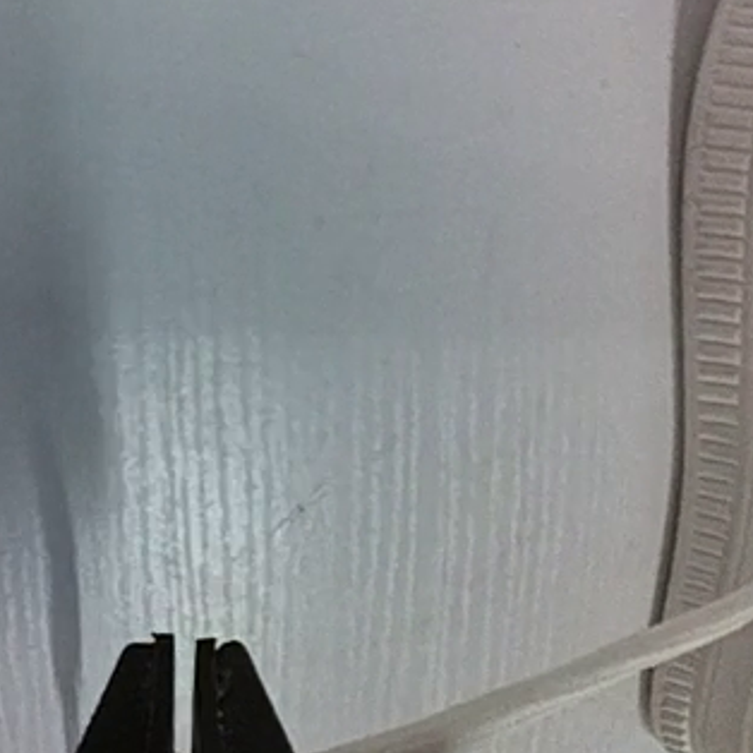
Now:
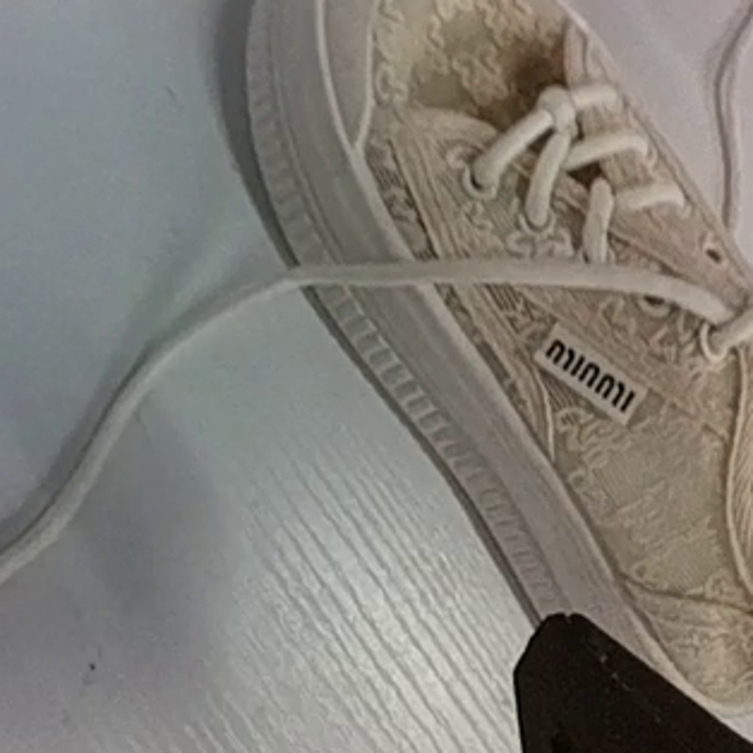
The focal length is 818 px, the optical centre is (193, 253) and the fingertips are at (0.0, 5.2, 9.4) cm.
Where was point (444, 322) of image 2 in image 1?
out of view
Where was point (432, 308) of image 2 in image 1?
out of view
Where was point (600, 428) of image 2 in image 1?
out of view
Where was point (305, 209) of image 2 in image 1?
[751, 148]
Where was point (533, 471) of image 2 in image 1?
out of view
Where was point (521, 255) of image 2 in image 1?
out of view
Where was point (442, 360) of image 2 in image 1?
out of view
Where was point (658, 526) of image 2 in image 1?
out of view
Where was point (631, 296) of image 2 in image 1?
out of view
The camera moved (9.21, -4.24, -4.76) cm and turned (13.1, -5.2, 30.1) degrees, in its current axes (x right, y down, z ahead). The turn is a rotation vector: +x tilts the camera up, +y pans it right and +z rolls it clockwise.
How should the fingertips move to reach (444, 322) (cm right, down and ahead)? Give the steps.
In image 1: out of view, so can't triangulate
Estimated depth ≈ 17.5 cm
Right of the camera ≈ 5.6 cm
Down from the camera ≈ 1.5 cm
Offset = (right, down, depth) - fingertips = (5.6, 1.5, 17.5) - (0.0, 5.2, 9.4) = (5.6, -3.7, 8.1) cm
Between the fingers? no
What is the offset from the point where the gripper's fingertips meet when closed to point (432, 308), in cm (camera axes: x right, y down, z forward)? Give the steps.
In image 1: out of view, so can't triangulate
Estimated depth ≈ 17.5 cm
Right of the camera ≈ 5.3 cm
Down from the camera ≈ 1.2 cm
Offset = (right, down, depth) - fingertips = (5.3, 1.2, 17.5) - (0.0, 5.2, 9.4) = (5.3, -4.0, 8.1) cm
Between the fingers? no
